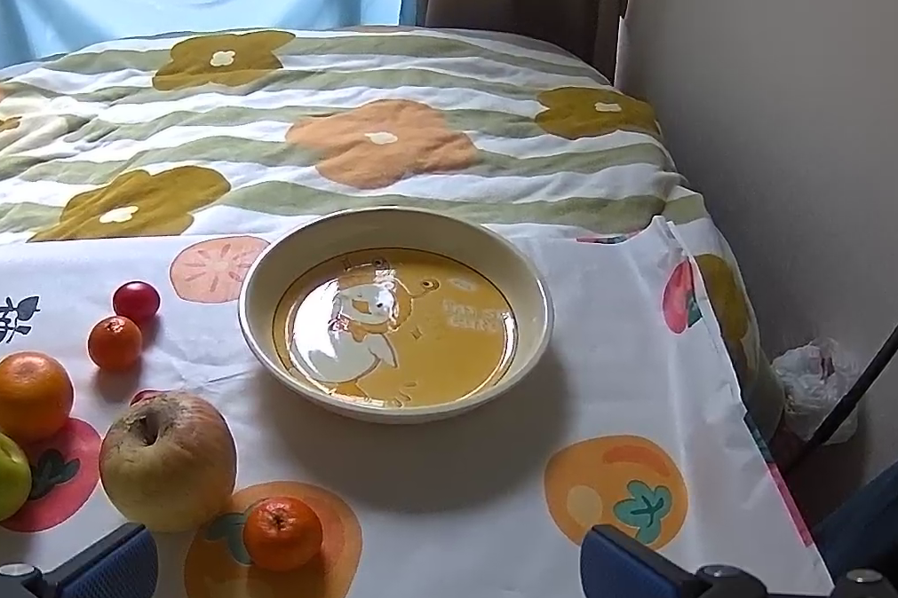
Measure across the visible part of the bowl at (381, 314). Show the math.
Real span ≈ 19.7 cm
Edge pixels: (239, 315), (552, 315)
Apparent span = 552 - 239 = 313 px
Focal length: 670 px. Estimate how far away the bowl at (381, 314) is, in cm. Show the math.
Distance from the camera = focal length × real span / apparent span = 670 × 19.7 / 313 = 42.2 cm
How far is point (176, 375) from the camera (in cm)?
41.8
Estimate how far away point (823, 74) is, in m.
0.721
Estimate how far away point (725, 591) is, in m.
0.080
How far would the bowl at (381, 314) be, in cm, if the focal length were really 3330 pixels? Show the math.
Distance from the camera = focal length × real span / apparent span = 3330 × 19.7 / 313 = 209.6 cm
